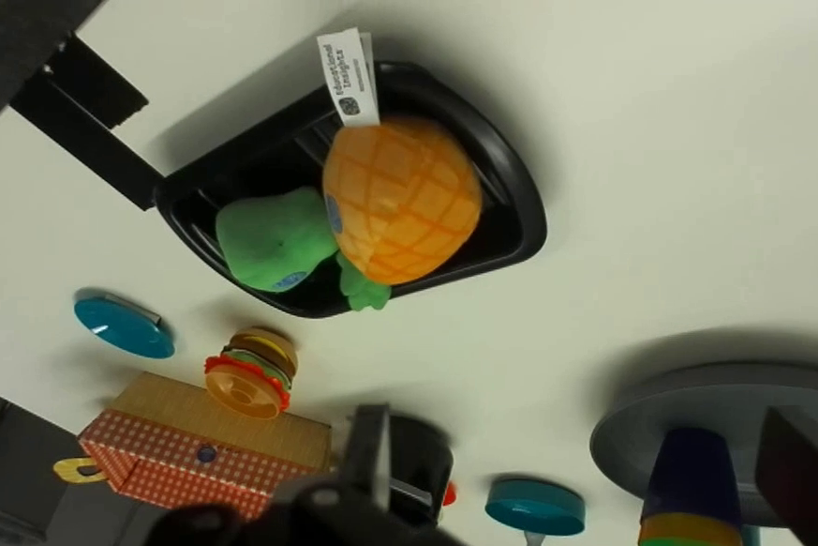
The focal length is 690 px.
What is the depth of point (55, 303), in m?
0.667
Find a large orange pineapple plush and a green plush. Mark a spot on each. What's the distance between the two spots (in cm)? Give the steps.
Large orange pineapple plush: pixel (398, 179), depth ≈ 32.3 cm
Green plush: pixel (277, 242), depth ≈ 42.1 cm
Difference across the image ≈ 8.1 cm
Depth difference = 42.1 - 32.3 = 9.8 cm
Total distance = √(difference across the image² + depth difference²) = √(8.1² + 9.8²) = 12.7 cm
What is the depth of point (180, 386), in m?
0.743
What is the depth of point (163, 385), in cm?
73.8
